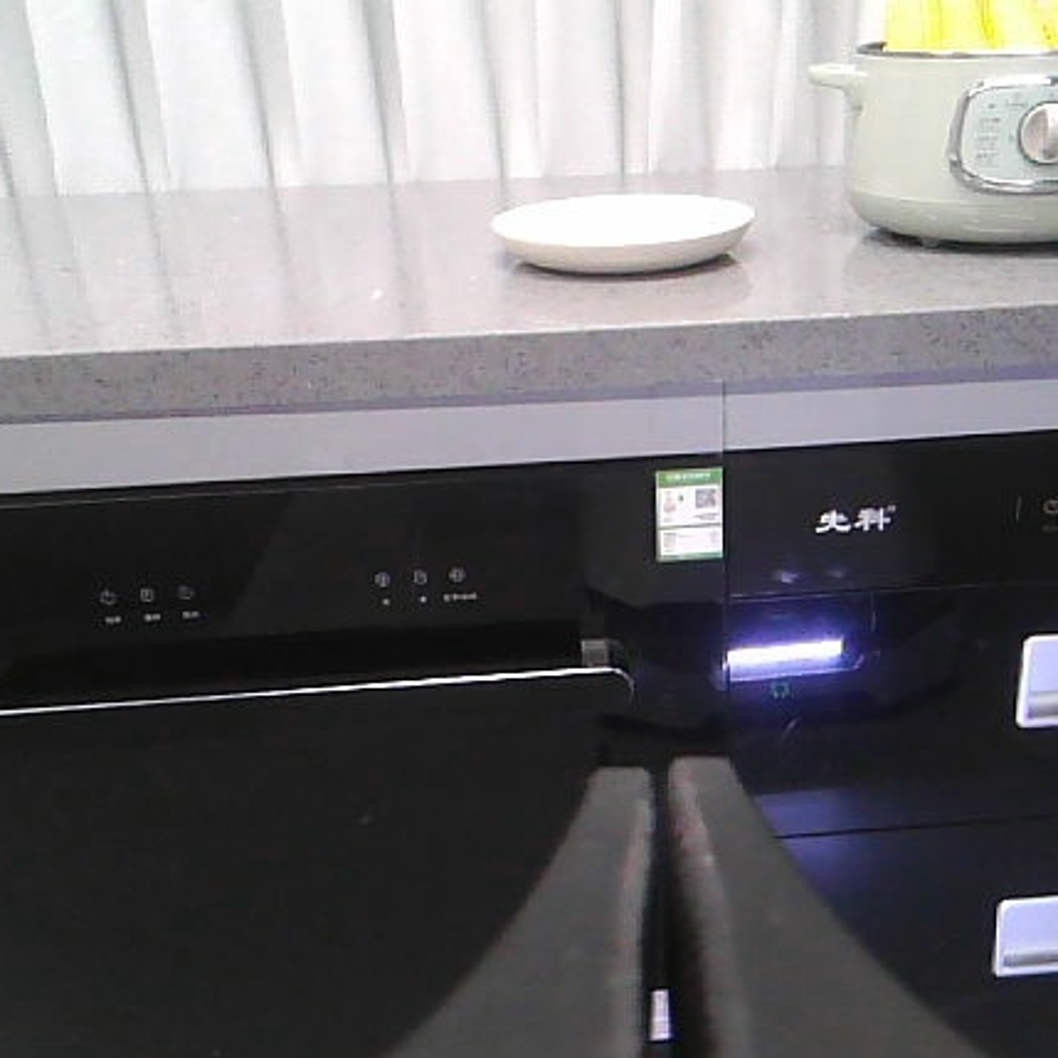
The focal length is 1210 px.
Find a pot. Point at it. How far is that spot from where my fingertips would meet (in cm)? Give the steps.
Where the fingertips would meet: pixel (657, 846), depth ≈ 12.0 cm
Pot: pixel (1054, 146), depth ≈ 80.5 cm
Ahead = object depth - fingertip depth = 80.5 - 12.0 = 68.5 cm
Right of the fingertips ≈ 26.3 cm
Down from the fingertips ≈ -29.2 cm
Straight-line distance = sqrt(ahead^2 + right^2 + down^2) = sqrt(68.5^2 + 26.3^2 + (-29.2)^2) = 79.0 cm
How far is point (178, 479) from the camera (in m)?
0.757
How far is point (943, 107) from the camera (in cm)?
83.4
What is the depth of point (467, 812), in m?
0.875
